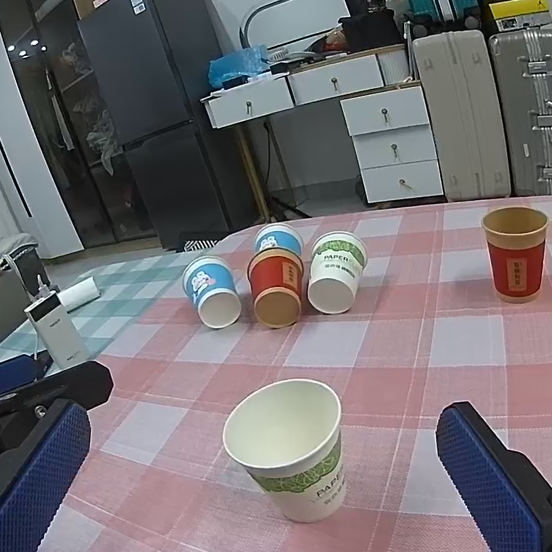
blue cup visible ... yes
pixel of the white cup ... [335, 273]
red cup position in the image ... [277, 289]
